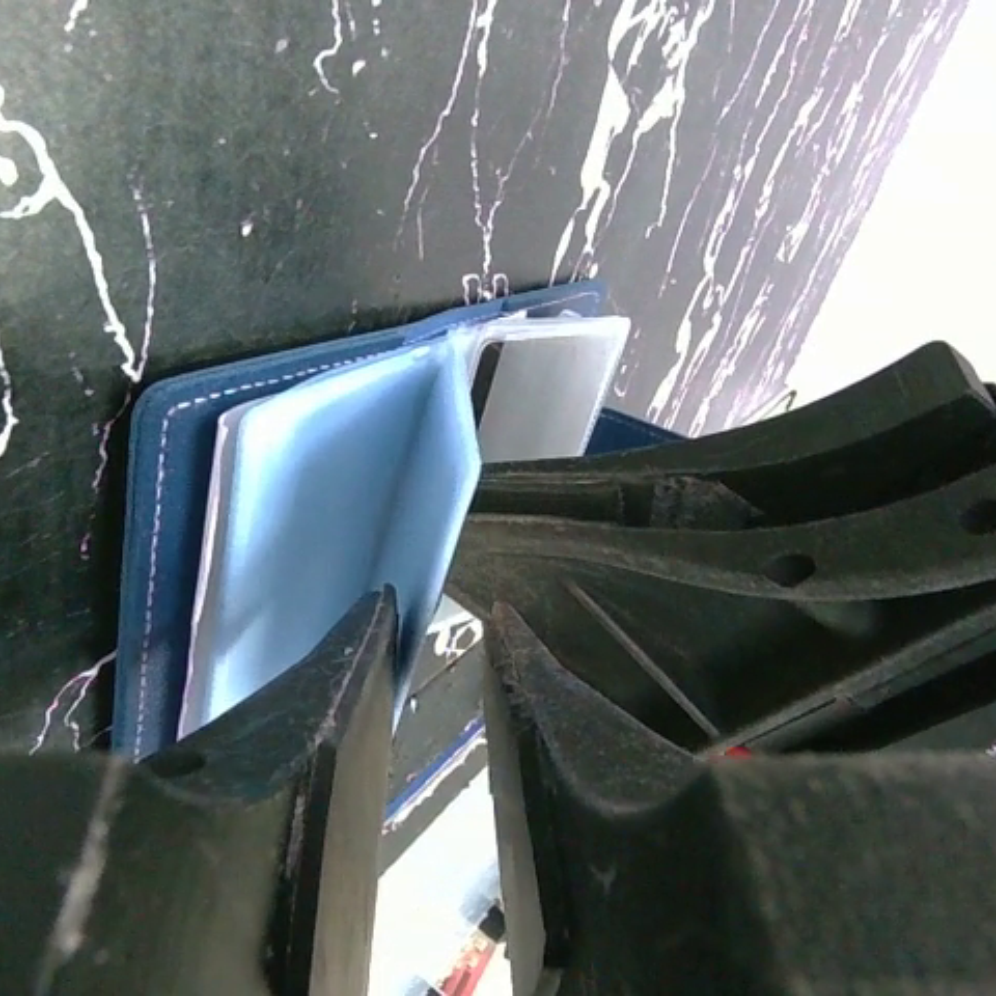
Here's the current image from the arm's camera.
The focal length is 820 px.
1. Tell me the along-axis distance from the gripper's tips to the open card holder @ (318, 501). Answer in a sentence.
Looking down the gripper's axis, the fingertips are behind the open card holder @ (318, 501) by 1.4 cm.
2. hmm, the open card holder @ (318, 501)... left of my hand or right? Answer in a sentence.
The side of the gripper that the open card holder @ (318, 501) is on is the left.
